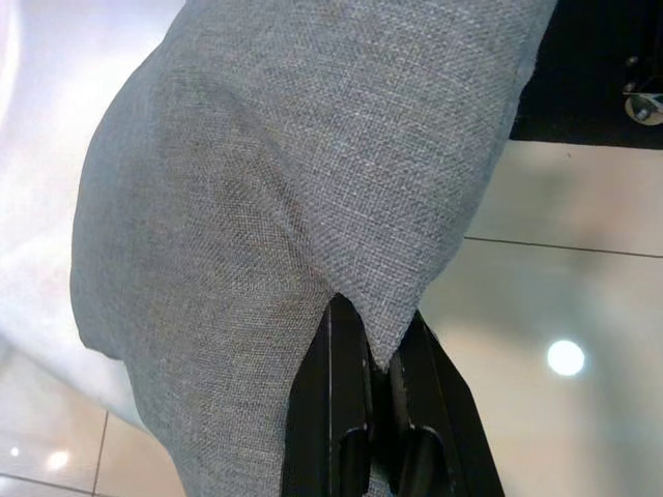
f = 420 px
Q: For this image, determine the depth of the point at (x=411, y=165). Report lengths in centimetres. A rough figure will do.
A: 8
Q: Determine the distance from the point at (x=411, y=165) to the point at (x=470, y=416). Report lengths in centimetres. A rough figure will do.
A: 5
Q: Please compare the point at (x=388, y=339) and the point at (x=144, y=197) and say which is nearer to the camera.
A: point at (x=388, y=339)
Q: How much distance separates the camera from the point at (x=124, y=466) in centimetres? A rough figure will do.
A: 82
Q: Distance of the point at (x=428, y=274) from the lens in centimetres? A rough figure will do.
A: 9
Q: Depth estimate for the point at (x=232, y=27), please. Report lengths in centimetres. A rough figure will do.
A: 12
